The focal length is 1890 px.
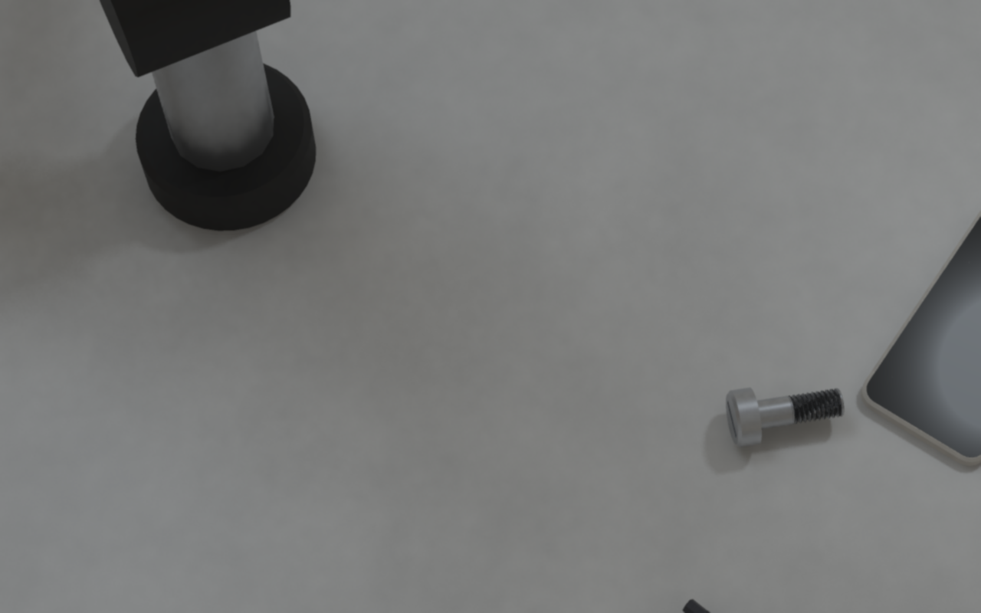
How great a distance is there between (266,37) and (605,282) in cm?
25.9

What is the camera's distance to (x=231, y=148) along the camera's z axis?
1034 mm

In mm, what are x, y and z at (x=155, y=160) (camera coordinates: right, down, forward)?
(-187, -81, 1055)

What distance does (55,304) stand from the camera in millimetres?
1054

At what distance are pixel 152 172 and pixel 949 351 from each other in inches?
17.67

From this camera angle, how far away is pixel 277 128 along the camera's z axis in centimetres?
106.4

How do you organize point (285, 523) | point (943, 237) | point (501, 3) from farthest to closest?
point (501, 3)
point (943, 237)
point (285, 523)

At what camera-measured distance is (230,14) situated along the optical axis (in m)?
0.92

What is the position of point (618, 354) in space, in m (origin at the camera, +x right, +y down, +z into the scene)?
(0.070, 0.026, 1.036)

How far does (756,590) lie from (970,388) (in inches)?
6.44

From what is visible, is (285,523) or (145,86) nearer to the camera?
(285,523)

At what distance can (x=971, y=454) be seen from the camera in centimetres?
99.9

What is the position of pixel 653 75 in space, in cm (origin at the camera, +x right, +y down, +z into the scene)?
(9.6, -13.7, 111.9)

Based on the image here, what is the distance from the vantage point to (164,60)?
93.0cm

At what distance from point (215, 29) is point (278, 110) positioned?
0.484 ft

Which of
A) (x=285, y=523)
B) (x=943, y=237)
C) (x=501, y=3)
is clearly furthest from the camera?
(x=501, y=3)

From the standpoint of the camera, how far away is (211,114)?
1.00m

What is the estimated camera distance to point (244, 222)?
3.491ft

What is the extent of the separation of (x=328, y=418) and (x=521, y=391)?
105 millimetres

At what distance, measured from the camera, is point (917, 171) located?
1087 mm

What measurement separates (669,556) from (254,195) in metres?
0.30

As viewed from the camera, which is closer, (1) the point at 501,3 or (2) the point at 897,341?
(2) the point at 897,341
